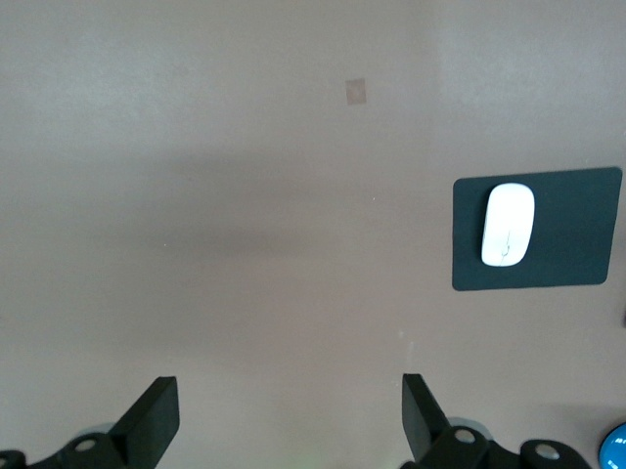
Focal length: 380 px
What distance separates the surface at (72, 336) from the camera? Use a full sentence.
Seen from the camera, the surface at (72, 336) lies at a depth of 0.630m.
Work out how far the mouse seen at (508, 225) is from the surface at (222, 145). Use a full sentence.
The distance of the mouse seen at (508, 225) from the surface at (222, 145) is about 0.389m.
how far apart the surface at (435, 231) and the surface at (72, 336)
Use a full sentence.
The vector from the surface at (435, 231) to the surface at (72, 336) has a length of 0.608m.
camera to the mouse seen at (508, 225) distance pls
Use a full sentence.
From the viewpoint of this photo, the mouse seen at (508, 225) is 0.486m away.
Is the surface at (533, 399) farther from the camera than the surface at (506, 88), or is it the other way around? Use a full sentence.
Between the surface at (533, 399) and the surface at (506, 88), the more distant from the lens is the surface at (533, 399).
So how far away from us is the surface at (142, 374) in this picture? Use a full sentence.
The picture puts the surface at (142, 374) at a depth of 0.641m.
